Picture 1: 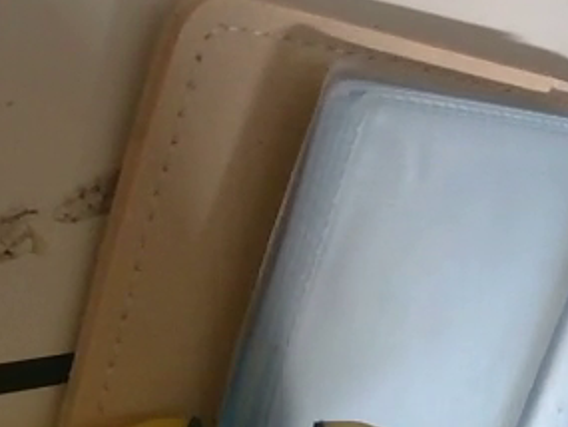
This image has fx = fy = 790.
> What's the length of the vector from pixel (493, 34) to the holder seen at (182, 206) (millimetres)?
roughly 51 millimetres
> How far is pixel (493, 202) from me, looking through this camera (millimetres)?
roughly 110 millimetres
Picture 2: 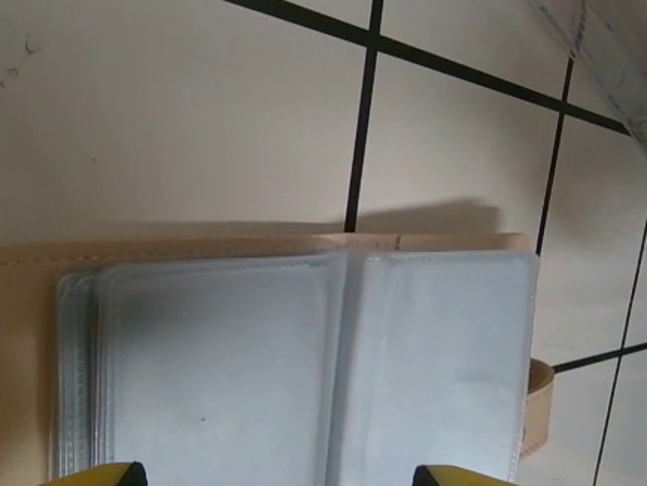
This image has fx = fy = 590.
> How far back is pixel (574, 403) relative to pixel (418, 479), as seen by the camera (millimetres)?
roughly 178 millimetres
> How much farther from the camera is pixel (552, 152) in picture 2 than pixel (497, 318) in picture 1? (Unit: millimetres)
95 millimetres
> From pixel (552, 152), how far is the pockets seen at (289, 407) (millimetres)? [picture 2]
roughly 140 millimetres
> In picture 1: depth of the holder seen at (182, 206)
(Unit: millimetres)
roughly 85 millimetres
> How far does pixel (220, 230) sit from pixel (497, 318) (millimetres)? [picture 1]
roughly 52 millimetres
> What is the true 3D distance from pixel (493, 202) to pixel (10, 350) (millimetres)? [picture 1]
roughly 66 millimetres
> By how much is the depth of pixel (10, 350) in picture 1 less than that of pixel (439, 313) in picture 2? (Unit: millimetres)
71 millimetres
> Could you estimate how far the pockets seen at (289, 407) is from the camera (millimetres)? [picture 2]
roughly 132 millimetres
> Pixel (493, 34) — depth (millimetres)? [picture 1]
roughly 108 millimetres
